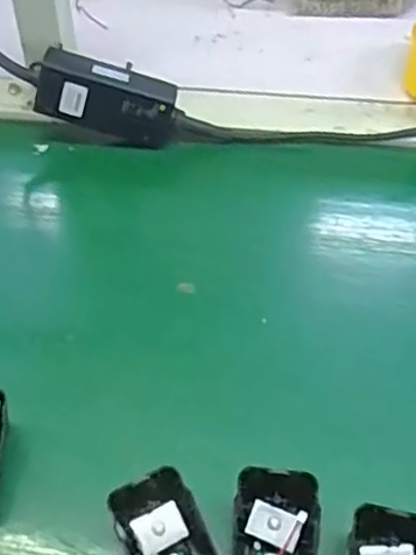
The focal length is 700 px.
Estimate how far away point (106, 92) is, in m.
0.580
